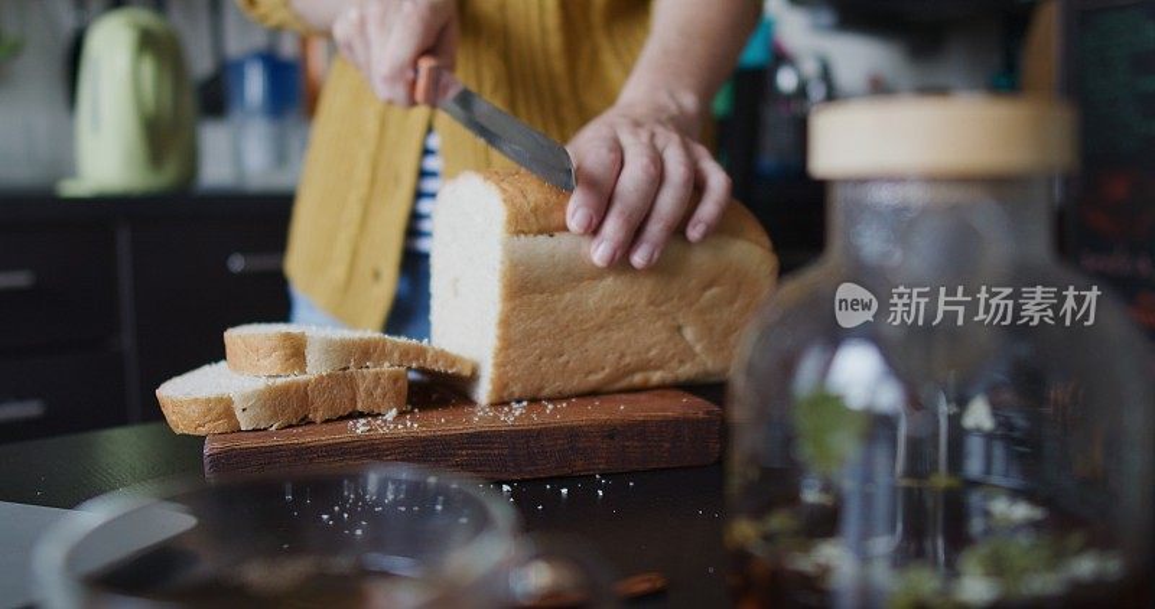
What distance is the bread knife @ 493,124 from the camera at?
Options: 113.8 cm | 211.0 cm
113.8 cm
What's the z-distance of the wooden jar lid @ 942,136 from the camera?
Options: 92.5 cm | 64.7 cm | 45.2 cm
64.7 cm
Which one is deeper in the image, the loaf of bread @ 581,302 or the surface at 114,279?
Options: the loaf of bread @ 581,302 | the surface at 114,279
the surface at 114,279
Which one is less deep in the scene, the surface at 692,342 or the green electric kettle @ 133,108?
Options: the green electric kettle @ 133,108 | the surface at 692,342
the surface at 692,342
From where this photo was taken, how far away is the surface at 19,228?
Options: 190.9 cm | 399.6 cm
190.9 cm
Tell me how far into the scene the surface at 390,443 sits, measured from the camera.
Options: 48.1 cm | 98.2 cm | 200.5 cm
98.2 cm
